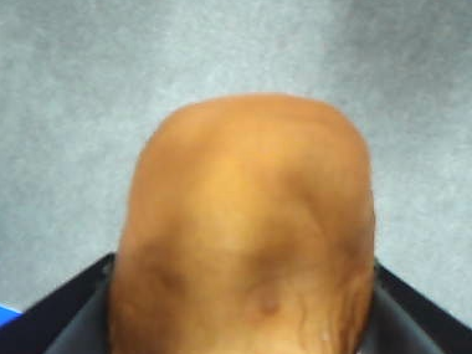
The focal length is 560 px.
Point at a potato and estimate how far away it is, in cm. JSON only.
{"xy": [241, 282], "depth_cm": 9.2}
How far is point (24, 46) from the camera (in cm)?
27.0
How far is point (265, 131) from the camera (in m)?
0.101
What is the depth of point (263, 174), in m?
0.096
